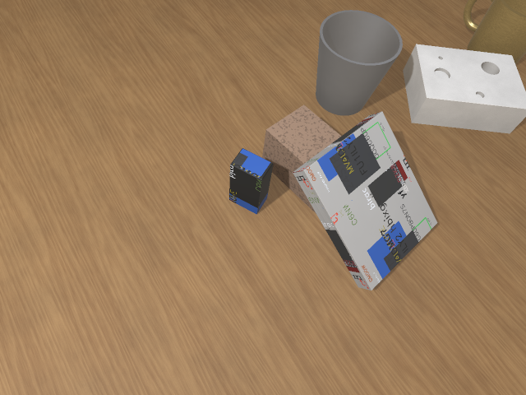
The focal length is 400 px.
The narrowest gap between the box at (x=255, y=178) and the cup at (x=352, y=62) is 14 centimetres.
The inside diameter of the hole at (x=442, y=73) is 2 centimetres.
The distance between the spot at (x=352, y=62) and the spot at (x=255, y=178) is 16 centimetres.
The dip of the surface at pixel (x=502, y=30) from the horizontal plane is 89°.
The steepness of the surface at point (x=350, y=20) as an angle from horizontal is 81°.
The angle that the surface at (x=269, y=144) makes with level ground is 90°.
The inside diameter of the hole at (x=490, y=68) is 2 centimetres.
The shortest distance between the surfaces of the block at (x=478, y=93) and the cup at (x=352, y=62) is 5 centimetres.
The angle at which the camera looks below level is 59°.
